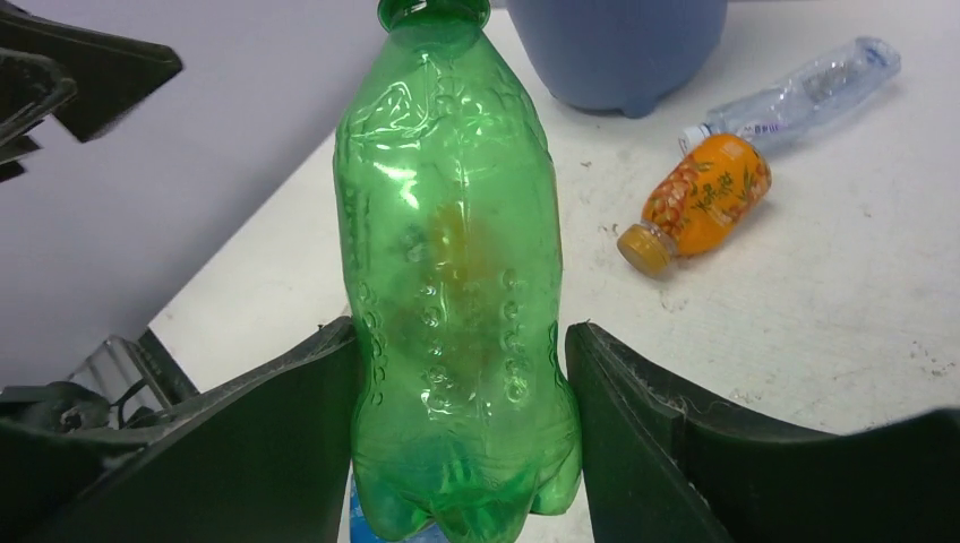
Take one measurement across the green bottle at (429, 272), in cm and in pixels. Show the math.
Physical span ≈ 5.2 cm
Opposite edges: (344, 278), (561, 264)
Apparent span = sqrt((561 - 344)^2 + (278 - 264)^2) = 217 px
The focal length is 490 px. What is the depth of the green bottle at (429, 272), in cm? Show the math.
Distance from the camera = focal length * physical span / apparent span = 490 * 5.2 / 217 = 11.7 cm
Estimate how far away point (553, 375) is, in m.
0.116
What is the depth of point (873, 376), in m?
0.294
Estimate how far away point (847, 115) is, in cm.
40.9
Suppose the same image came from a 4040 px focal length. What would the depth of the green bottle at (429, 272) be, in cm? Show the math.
Distance from the camera = focal length * physical span / apparent span = 4040 * 5.2 / 217 = 96.8 cm
